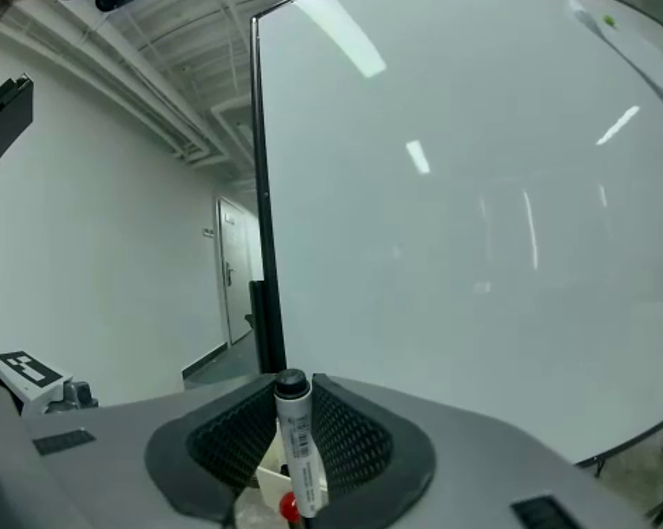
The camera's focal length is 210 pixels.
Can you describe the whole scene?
A gripper with dark textured fingers holds a white marker with a black cap in front of a large, mostly blank whiteboard. To the left are a plain pale wall and a door further back, with pipes running along the ceiling. A black-and-white patterned marker panel sits at the left edge.

How far does pixel (344, 213) lie from the point of view of this shot?
239 mm.

Find the depth of pixel (193, 93).
1317 mm.

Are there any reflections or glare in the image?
Yes, bright streaks of light reflect off the glossy white surface on the right.

Determine whether the tall whiteboard near (478, 219) is located at a distance greater than 450 mm from the camera. Answer yes or no.
No.

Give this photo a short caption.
Gripper holding a marker near a whiteboard

closest to cam between pixel (170, 250) and pixel (426, 347)?
Pixel (426, 347).

